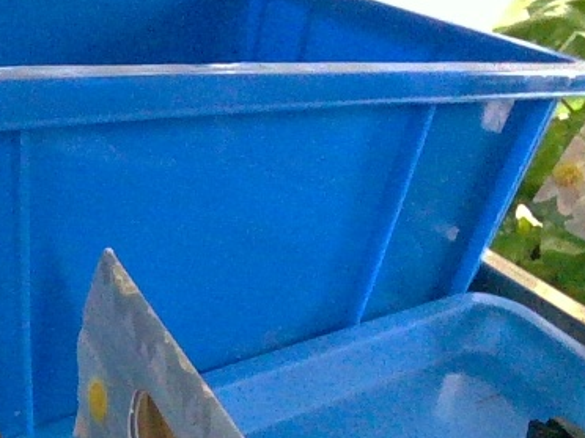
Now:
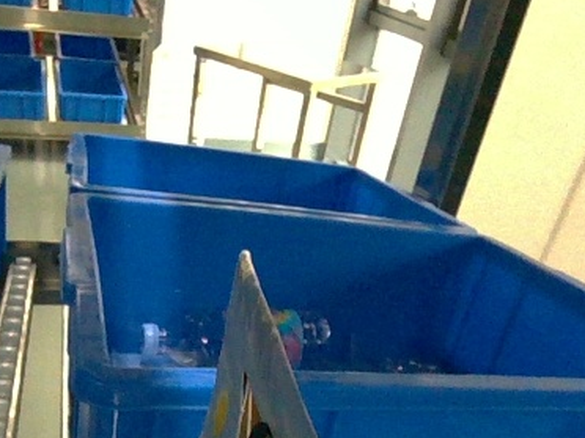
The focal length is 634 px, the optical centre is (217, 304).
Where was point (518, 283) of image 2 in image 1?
[301, 12]
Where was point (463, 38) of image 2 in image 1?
out of view
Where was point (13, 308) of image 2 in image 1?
out of view
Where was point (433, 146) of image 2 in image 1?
out of view
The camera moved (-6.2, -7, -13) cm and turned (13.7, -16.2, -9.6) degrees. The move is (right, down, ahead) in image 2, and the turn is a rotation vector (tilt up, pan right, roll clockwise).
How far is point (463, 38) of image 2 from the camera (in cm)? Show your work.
Match in image 1: out of view, so can't triangulate
Estimated depth ≈ 78.5 cm
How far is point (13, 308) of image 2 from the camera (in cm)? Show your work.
Match in image 1: out of view, so can't triangulate
Estimated depth ≈ 87.3 cm
